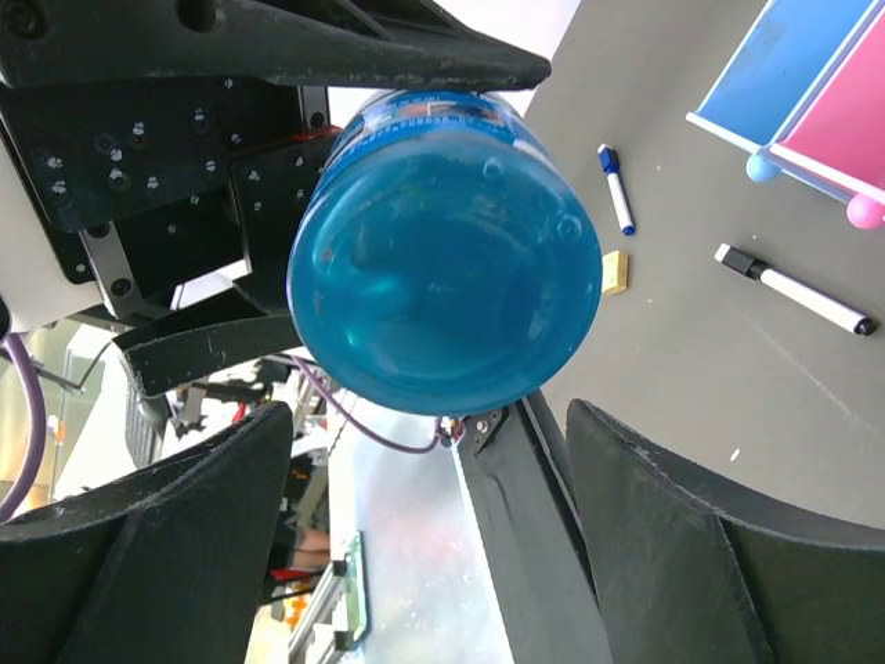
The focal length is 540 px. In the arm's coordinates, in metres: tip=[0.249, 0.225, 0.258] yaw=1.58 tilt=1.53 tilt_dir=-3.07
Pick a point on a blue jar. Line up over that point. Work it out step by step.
Blue jar: pixel (447, 263)
Where the gripper would land: right of the image
Gap right in the image ≈ 0.051 m, after correcting for the viewing angle (in raw pixels, the point is left of the landing spot)
Gap up in the image ≈ 0.003 m
Image right, in the arm's axes = (cos(yaw), sin(yaw)) = (cos(1.58), sin(1.58)) = (-0.009, 1.000)
Image up, in the arm's axes = (-sin(yaw), cos(yaw)) = (-1.000, -0.009)
Move = gap right × image right + gap up × image up = 0.051 × (-0.009, 1.000) + 0.003 × (-1.000, -0.009) = (-0.003, 0.051) m
New position = tip + move = (0.249, 0.225) + (-0.003, 0.051) = (0.246, 0.276) m
Length of the move = √((-0.003)² + 0.051²) = 0.051 m
Already lined up (within 0.02 m)? 0.051 ≥ 0.02, so no
